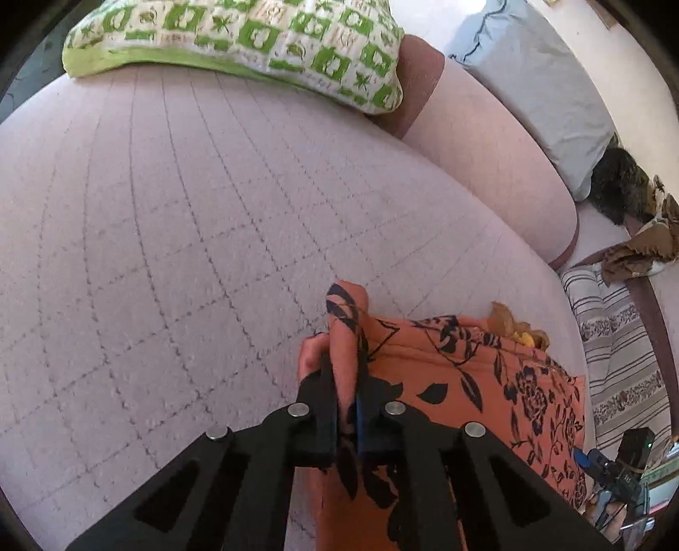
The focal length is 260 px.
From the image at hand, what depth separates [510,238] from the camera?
44.2cm

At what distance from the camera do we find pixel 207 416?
0.298 ft

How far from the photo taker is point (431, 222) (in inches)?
10.39

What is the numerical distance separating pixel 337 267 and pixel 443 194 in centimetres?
25.9

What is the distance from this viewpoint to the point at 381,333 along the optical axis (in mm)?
136

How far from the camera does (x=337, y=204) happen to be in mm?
196

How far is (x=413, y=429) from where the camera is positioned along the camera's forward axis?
66 millimetres

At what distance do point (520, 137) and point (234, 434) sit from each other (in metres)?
0.70

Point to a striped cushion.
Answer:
[615, 347]

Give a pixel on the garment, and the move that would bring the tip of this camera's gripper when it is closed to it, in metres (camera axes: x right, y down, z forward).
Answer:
(487,381), offset (0.114, 0.034, 0.033)

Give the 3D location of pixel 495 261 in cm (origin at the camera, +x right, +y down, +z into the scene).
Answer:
(22.5, -4.1, 32.0)

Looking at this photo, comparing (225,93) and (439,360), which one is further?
(225,93)

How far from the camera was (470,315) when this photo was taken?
21.7cm

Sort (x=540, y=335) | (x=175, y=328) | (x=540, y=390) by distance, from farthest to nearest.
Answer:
(x=540, y=335) → (x=540, y=390) → (x=175, y=328)

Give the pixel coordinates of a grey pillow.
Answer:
(539, 85)

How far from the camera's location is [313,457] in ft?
0.20

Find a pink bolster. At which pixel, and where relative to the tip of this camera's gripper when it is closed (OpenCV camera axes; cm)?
(487, 169), offset (33.1, -30.1, 32.8)

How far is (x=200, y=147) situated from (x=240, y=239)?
95 millimetres

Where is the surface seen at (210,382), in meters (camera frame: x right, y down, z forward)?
(-0.055, 0.040, 0.098)

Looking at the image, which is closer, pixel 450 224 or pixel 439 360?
pixel 439 360

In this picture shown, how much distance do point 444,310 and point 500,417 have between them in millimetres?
100
